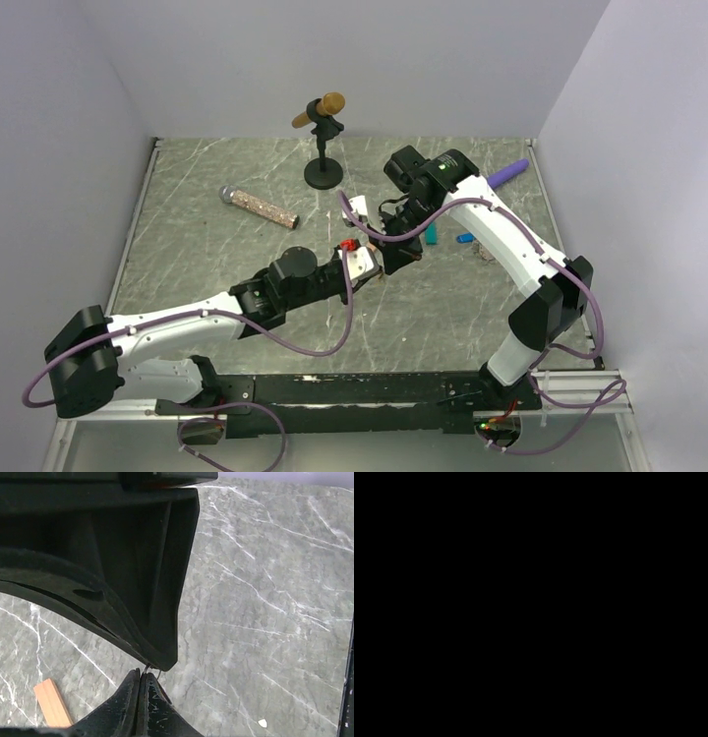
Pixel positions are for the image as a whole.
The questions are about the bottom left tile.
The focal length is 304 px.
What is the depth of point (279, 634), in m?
0.379
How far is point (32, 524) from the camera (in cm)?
7.0
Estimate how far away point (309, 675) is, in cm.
34.8
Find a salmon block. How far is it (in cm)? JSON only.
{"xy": [53, 702], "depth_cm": 36.7}
